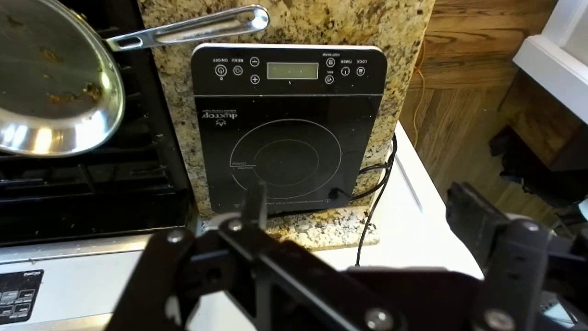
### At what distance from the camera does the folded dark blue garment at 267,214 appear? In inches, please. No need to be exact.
no folded dark blue garment visible

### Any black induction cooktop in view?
yes

